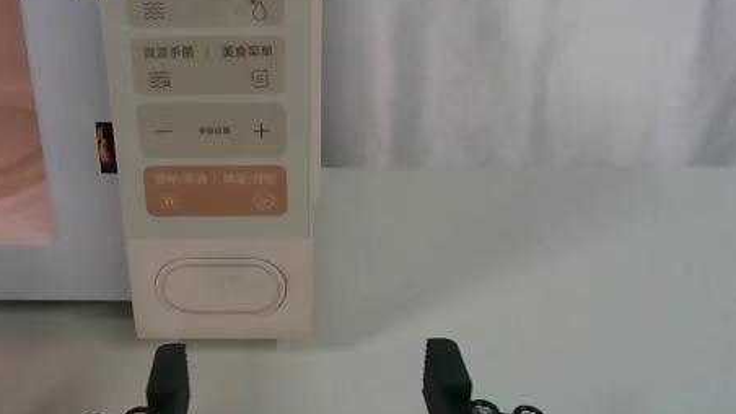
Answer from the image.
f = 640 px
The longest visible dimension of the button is 0.06 m.
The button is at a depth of 0.28 m.
